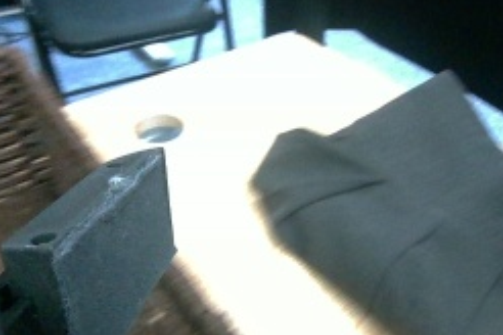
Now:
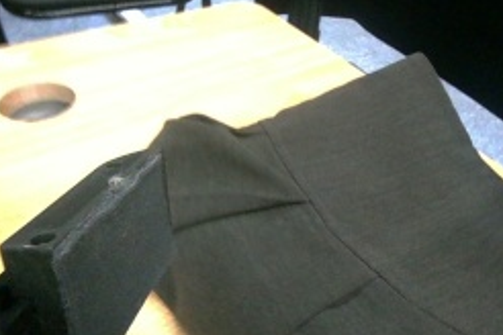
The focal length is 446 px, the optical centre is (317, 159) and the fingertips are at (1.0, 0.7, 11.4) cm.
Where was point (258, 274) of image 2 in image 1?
[365, 228]
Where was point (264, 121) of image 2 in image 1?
[346, 128]
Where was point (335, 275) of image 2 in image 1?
[415, 225]
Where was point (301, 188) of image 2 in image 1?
[381, 172]
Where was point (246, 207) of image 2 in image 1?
[348, 187]
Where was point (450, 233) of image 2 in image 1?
[485, 195]
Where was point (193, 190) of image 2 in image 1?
[308, 179]
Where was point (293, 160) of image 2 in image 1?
[372, 154]
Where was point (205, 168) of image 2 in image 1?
[314, 163]
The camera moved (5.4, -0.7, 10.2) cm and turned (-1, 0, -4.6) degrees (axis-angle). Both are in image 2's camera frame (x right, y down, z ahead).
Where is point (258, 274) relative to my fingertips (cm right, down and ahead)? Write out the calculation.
Same point in image 1: (365, 228)
Lens distortion: small
Corrected for the turn = (365, 228) rotated by (1, 0, 4.6) degrees = (360, 224)
Shift in x = 360 − 258 = 102 px
Pixels from centre = 360 − 317 = 43 px
Depth = (focal length × move right − pixels from centre × move ahead) ÷ shift = (446 × 5.4 − 43 × 10.2) ÷ 102 = (2408.4 − 438.6) ÷ 102 = 1969.8 ÷ 102 = 19.3 cm
Right of the camera = (x − centre x) × depth ÷ focal length = (258 − 317) × 19.3 ÷ 446 = -2.6 cm
Down from the camera = (y − centre y) × depth ÷ focal length = (274 − 159) × 19.3 ÷ 446 = 5.0 cm
From the fingertips = (right, down, depth) − fingertips = (-2.6, 5.0, 19.3) − (1.0, 0.7, 11.4) = (-3.6, 4.3, 7.9) cm
Between the fingers? no
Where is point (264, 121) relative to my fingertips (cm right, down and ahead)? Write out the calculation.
Same point in image 1: (346, 128)
Lens distortion: small
Corrected for the turn = (346, 128) rotated by (1, 0, 4.6) degrees = (349, 123)
Shift in x = 349 − 264 = 85 px
Pixels from centre = 349 − 317 = 32 px
Depth = (focal length × move right − pixels from centre × move ahead) ÷ shift = (446 × 5.4 − 32 × 10.2) ÷ 85 = (2408.4 − 326.4) ÷ 85 = 2082 ÷ 85 = 24.5 cm
Right of the camera = (x − centre x) × depth ÷ focal length = (264 − 317) × 24.5 ÷ 446 = -2.9 cm
Down from the camera = (y − centre y) × depth ÷ focal length = (121 − 159) × 24.5 ÷ 446 = -2.1 cm
From the fingertips = (right, down, depth) − fingertips = (-2.9, -2.1, 24.5) − (1.0, 0.7, 11.4) = (-3.9, -2.8, 13.1) cm
Between the fingers? no
